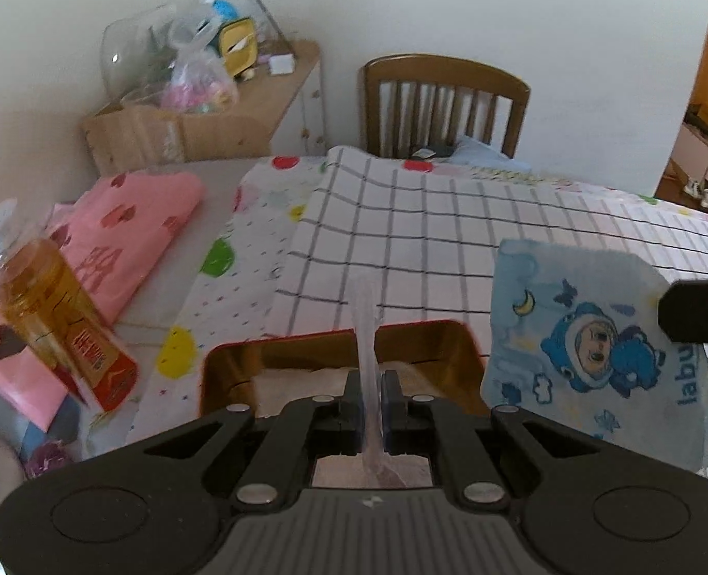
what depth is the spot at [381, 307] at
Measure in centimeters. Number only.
35.1
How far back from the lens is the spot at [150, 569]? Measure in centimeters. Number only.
3.9
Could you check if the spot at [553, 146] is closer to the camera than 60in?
yes
